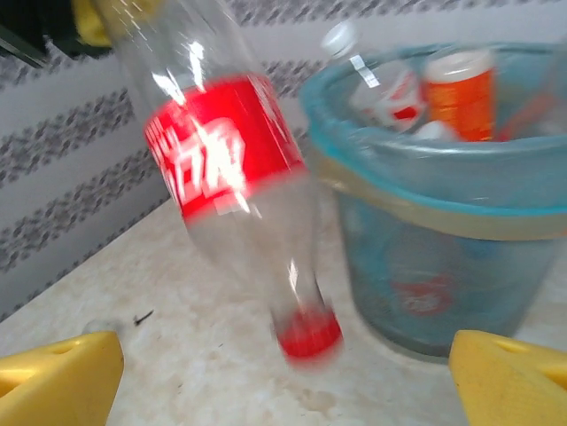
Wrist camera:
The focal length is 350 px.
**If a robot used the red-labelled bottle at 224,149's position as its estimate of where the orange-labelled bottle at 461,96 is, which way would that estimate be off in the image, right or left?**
left

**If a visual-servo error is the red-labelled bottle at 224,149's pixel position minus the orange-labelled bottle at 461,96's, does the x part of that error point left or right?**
left

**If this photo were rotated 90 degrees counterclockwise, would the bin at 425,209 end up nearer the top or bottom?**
top

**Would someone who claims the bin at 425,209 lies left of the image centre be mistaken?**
yes

